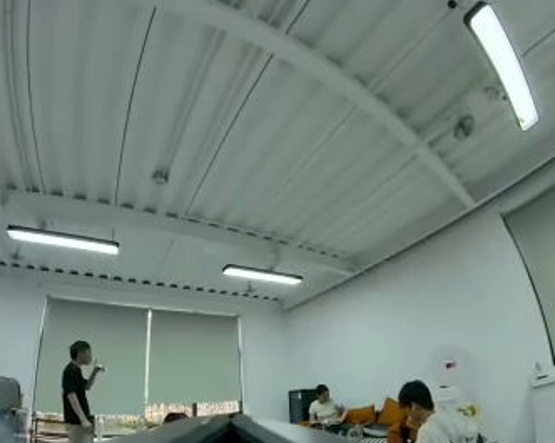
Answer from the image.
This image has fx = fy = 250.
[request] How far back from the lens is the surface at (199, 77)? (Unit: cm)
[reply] about 152.5 cm
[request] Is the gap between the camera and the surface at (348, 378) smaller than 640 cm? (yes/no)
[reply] yes
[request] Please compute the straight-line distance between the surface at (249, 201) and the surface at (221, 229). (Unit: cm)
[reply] about 50.4 cm
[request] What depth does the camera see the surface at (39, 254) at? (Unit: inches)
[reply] about 97.4 in
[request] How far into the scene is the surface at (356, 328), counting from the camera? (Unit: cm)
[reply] about 357.5 cm
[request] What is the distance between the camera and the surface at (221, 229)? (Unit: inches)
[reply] about 108.9 in
